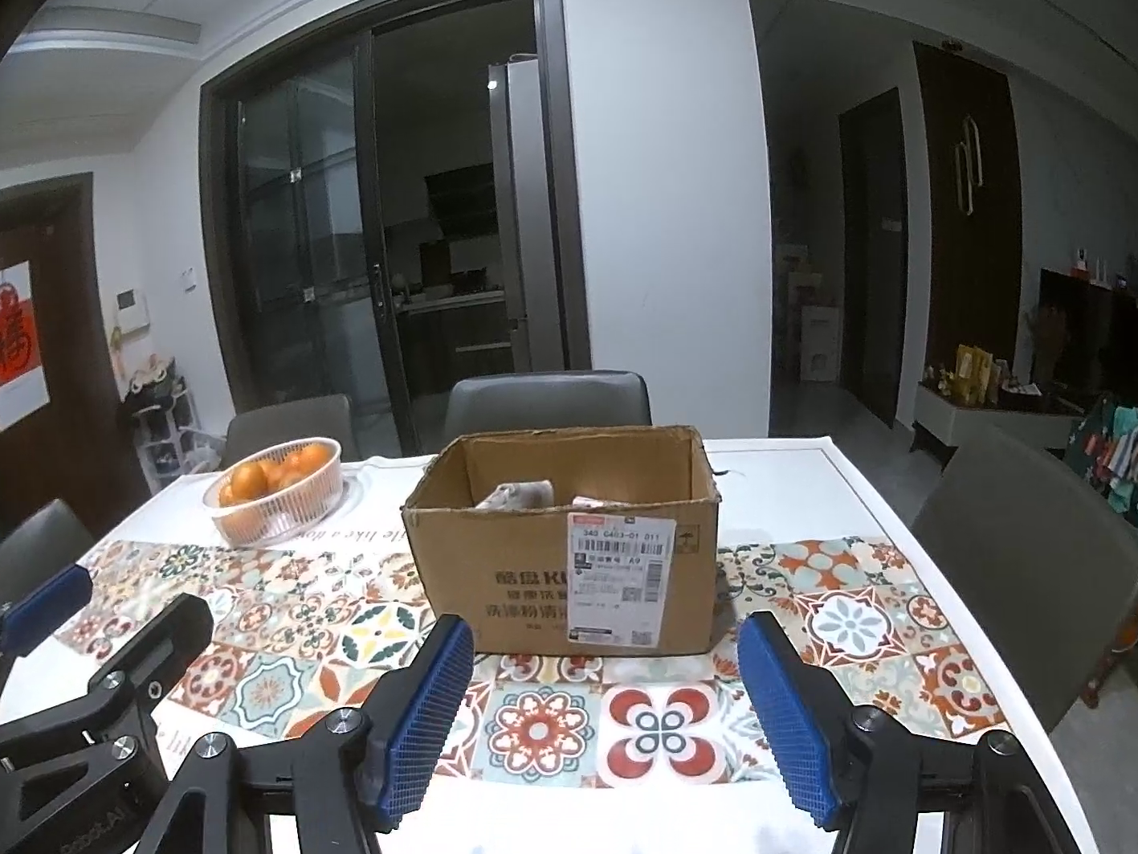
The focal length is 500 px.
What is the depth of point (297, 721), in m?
0.336
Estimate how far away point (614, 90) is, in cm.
113.3
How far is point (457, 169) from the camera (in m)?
2.967
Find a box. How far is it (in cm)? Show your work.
Position in the image: (491, 568)
Edges: (409, 541), (715, 541)
Size in the image = 715 - 409 = 306 px
Real size: about 22.6 cm
Depth = focal length * real size / size in the image = 500 * 22.6 / 306 = 36.9 cm
